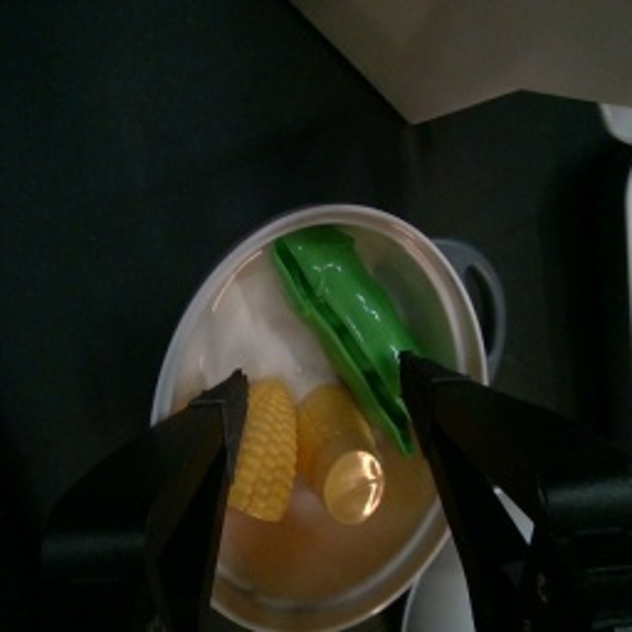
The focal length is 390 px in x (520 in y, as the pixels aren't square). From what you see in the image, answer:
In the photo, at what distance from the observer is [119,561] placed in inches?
2.69

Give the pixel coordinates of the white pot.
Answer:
(211,371)

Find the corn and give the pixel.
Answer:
(265,450)

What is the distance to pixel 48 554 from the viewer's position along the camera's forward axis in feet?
0.223

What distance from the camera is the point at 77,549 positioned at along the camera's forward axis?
2.68 inches

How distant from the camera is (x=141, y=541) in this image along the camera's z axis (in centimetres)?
6.8

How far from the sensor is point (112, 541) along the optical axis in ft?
0.225

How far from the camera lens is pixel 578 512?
0.234 feet

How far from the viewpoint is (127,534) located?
6.9cm

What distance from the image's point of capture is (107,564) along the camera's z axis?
0.224 feet

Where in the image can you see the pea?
(359, 317)
